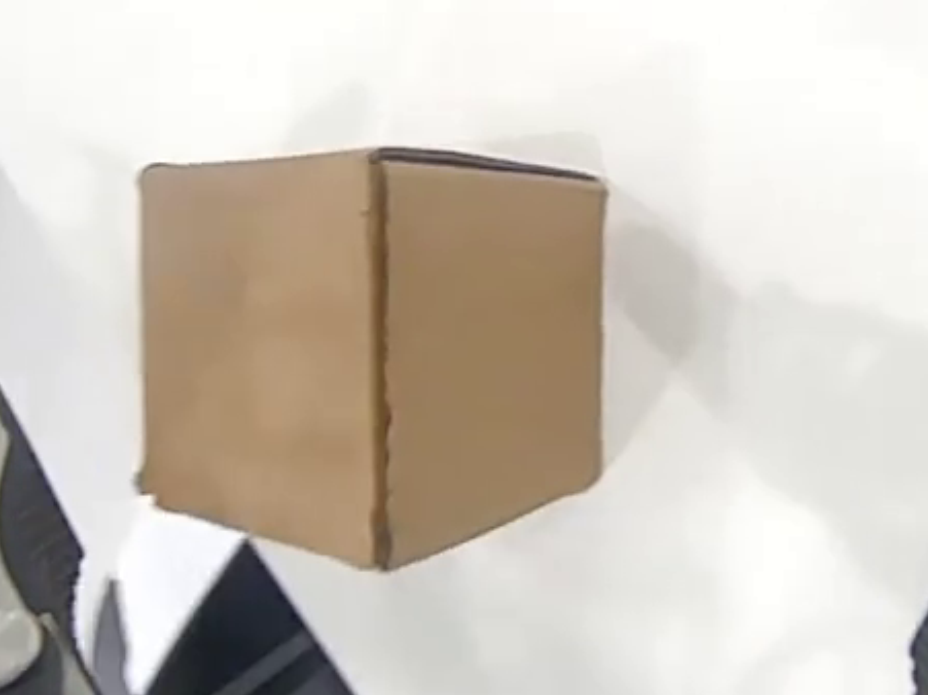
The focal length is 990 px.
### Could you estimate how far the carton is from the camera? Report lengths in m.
about 0.186 m

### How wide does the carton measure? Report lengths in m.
about 0.110 m

